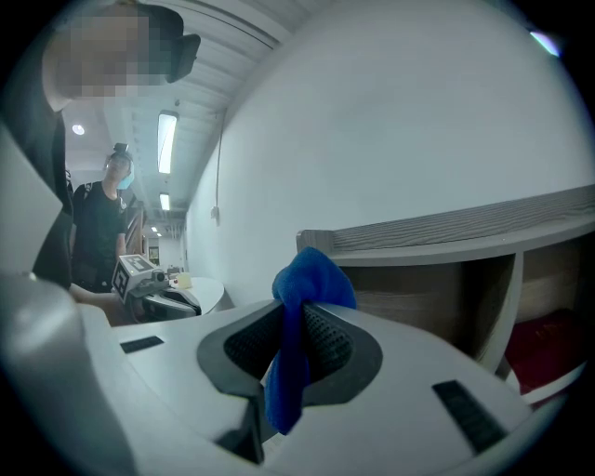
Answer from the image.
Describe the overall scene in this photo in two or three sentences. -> A gripper holds a soft blue item between its dark, textured jaws, in front of a pale wall and a wooden shelf unit. On the left are two people in dark clothing, one close to the camera and one further back. Long ceiling lights run along the room behind them.
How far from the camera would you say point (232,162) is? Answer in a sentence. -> I'd estimate 34.9 in.
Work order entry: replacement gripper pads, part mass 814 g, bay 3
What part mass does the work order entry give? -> The work order gives a part mass of 814 g.
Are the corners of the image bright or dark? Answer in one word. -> Dark
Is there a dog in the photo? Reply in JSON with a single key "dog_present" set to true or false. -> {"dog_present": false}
